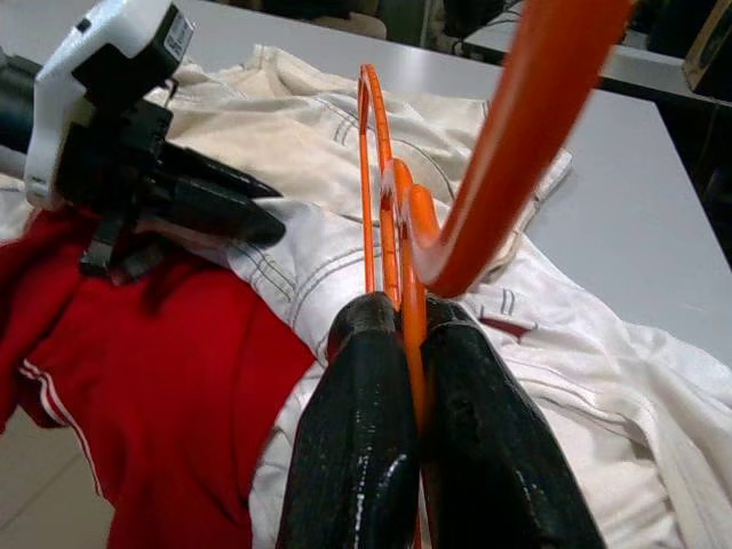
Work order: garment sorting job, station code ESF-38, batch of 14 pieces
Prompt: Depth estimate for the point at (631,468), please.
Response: 219 mm

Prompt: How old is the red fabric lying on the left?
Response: I can't tell its age from the photo.

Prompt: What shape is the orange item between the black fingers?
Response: Thin and curved, with bends

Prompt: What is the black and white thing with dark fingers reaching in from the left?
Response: It looks like a robot arm with a gripper on its end.

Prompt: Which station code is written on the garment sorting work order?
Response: The station code is ESF-38.

